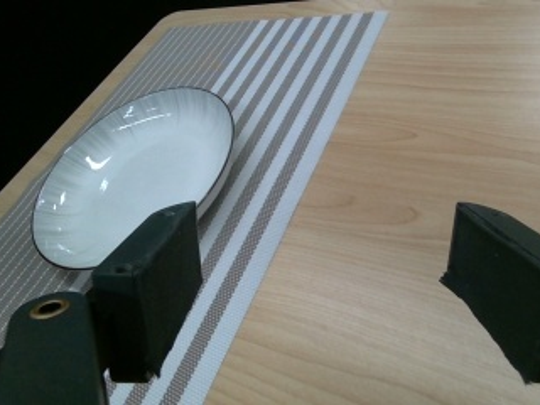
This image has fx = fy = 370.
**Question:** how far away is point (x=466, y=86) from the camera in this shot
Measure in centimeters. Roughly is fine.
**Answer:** About 26 centimeters from the camera.

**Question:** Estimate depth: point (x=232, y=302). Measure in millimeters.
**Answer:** I'd estimate 231 millimeters.

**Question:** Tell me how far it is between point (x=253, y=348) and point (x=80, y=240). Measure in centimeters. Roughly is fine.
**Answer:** Looks like 17 centimeters.

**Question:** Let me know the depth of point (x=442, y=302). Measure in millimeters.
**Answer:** I'd say 185 millimeters.

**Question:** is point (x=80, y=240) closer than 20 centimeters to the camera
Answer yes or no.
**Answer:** no

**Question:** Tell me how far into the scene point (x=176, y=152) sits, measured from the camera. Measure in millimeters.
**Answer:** Its depth is about 338 millimeters.

